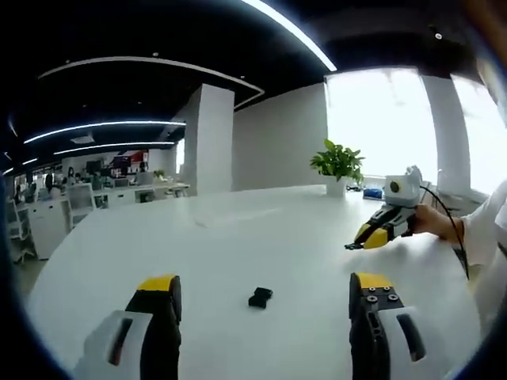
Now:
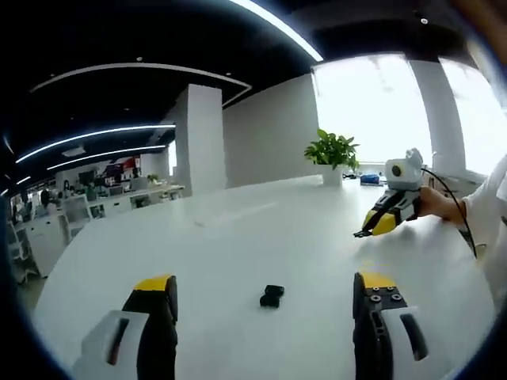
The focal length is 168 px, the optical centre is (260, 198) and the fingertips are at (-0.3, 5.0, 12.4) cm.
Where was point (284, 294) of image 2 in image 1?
[272, 297]
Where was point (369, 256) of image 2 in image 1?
[361, 268]
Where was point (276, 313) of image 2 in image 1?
[264, 314]
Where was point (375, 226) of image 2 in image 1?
[366, 240]
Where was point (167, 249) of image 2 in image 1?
[168, 246]
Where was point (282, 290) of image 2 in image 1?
[270, 293]
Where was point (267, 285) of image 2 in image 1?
[257, 288]
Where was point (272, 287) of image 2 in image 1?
[261, 290]
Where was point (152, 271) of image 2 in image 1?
[154, 268]
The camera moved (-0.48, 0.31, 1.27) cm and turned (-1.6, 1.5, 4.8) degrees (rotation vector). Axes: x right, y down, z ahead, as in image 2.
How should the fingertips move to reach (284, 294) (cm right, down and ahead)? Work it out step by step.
Same point in image 1: (272, 297)
Lens distortion: too large to triangulate
Estimated depth ≈ 15.8 cm
Right of the camera ≈ 2.6 cm
Down from the camera ≈ 10.3 cm
From the fingertips = (right, down, depth) − fingertips = (2.6, 10.3, 15.8) − (-0.3, 5.0, 12.4) = (2.9, 5.3, 3.4) cm
Would closing now pinch that exact spot? no
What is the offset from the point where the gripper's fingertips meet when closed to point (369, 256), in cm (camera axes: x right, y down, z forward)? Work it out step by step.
Same point in image 1: (361, 268)
Lens distortion: large, but it mostly cancels out here
Corrected for the turn = (361, 268) rotated by (1.6, -1.5, -4.8) degrees = (359, 253)
Shift in x = 359 − 369 = -10 px
Pixels from centre = 359 − 260 = 99 px
Depth = (focal length × move right − pixels from centre × move ahead) / shift = (168 × (-0.48) − 99 × 1.27) / (-10) = (-80.64 − 125.73) / (-10) = -206.37 / (-10) = 20.6 cm
Right of the camera ≈ 16.7 cm
Down from the camera ≈ 8.8 cm
From the fingertips = (right, down, depth) − fingertips = (16.7, 8.8, 20.6) − (-0.3, 5.0, 12.4) = (17.0, 3.8, 8.2) cm
Would closing now pinch that exact spot? no
